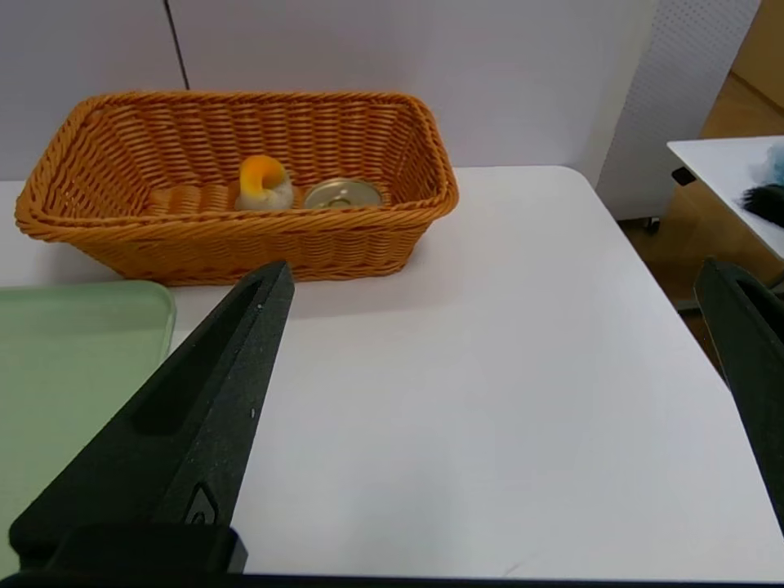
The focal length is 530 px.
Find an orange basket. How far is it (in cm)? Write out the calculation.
Location: (230, 246)
Opposite edges: (23, 188), (457, 188)
Apparent size = 457 - 23 = 434 px
Real size: about 29.4 cm
Distance = focal length * real size / apparent size = 530 * 29.4 / 434 = 35.9 cm
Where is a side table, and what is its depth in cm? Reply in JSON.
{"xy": [737, 164], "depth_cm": 117.4}
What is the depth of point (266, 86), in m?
0.485
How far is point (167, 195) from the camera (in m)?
0.484
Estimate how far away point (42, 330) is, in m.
0.378
